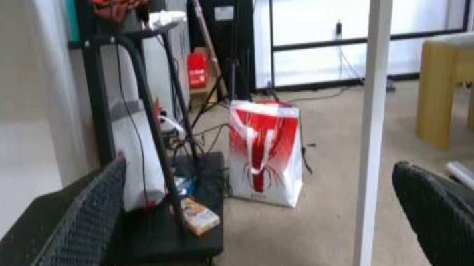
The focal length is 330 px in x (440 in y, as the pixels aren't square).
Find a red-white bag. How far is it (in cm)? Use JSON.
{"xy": [266, 162], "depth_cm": 128.7}
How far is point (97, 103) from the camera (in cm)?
95.2
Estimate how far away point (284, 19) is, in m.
2.812
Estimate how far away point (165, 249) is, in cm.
102.6
